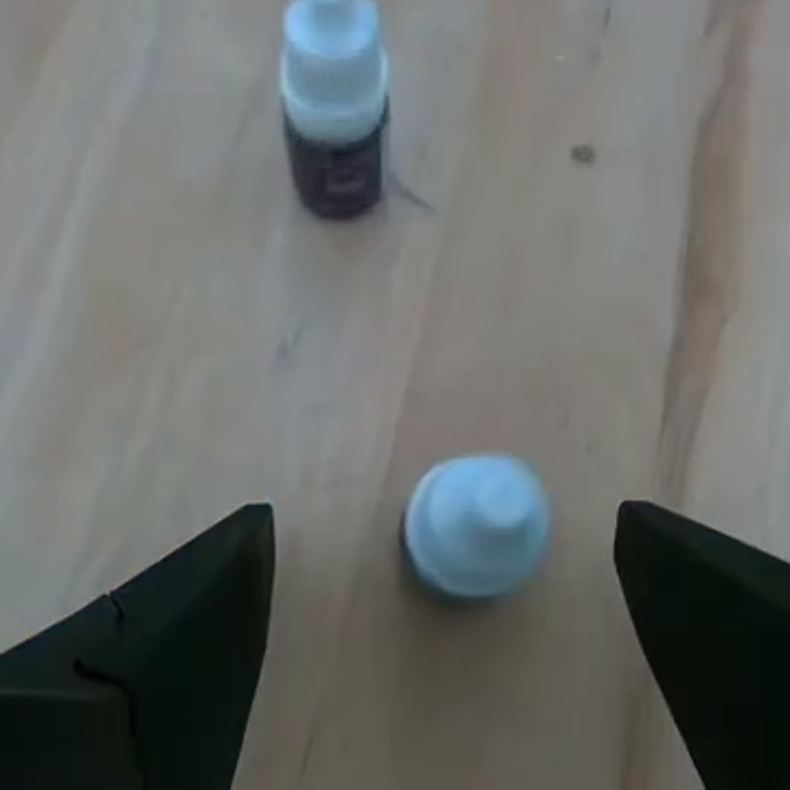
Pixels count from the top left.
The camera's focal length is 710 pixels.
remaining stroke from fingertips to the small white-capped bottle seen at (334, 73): 2.2 cm
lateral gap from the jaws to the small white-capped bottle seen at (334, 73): 1.7 cm left
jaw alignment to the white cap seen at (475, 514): 0.2 cm right; 1.4 cm up
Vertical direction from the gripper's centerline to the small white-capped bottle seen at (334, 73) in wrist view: up
